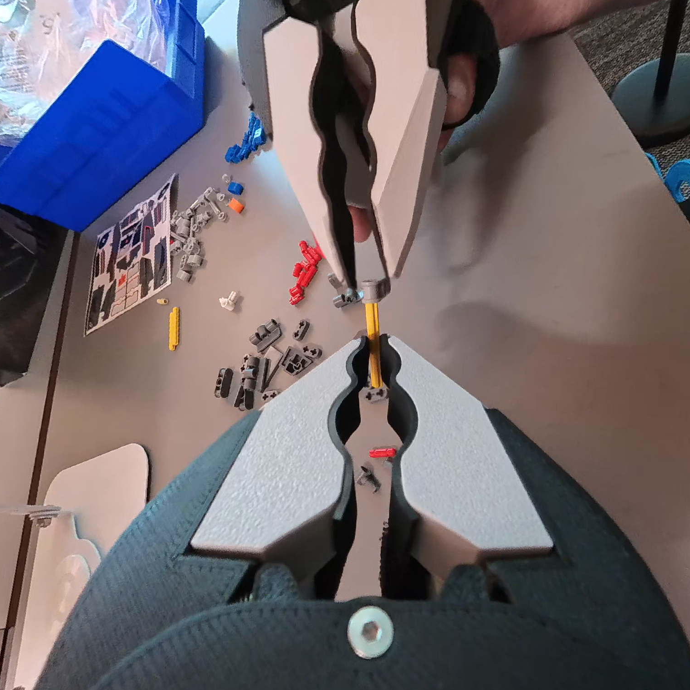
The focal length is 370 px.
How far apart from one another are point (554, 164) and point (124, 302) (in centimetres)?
42.5

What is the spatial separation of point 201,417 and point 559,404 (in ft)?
0.837

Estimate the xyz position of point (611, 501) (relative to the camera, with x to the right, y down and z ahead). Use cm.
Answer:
(11.0, 6.5, 13.7)

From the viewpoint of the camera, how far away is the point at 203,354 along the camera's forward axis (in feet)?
1.061

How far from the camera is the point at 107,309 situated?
0.448m

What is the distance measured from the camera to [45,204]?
0.520 meters

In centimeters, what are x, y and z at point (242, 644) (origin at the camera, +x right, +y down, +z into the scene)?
(-1.3, 3.9, 4.6)

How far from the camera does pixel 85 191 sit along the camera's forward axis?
20.11 inches

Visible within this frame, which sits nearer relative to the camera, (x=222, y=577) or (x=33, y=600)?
(x=222, y=577)

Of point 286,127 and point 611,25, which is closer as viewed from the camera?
point 286,127

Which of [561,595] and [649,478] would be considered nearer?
[561,595]

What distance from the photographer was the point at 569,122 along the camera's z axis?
0.206 meters

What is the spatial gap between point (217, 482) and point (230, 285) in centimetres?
27.8

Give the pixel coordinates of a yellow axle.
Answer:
[373, 343]

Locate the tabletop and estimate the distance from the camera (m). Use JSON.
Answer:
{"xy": [552, 366], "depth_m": 0.168}

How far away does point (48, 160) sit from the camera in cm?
46.5

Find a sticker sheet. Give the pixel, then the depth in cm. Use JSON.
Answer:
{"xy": [130, 258], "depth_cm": 45.3}

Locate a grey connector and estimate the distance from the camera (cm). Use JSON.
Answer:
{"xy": [374, 291], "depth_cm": 13.8}

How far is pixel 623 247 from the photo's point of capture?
0.553 feet

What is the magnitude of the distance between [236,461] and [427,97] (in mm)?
125

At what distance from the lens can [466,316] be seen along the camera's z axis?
0.201 m

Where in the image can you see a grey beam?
(374, 394)
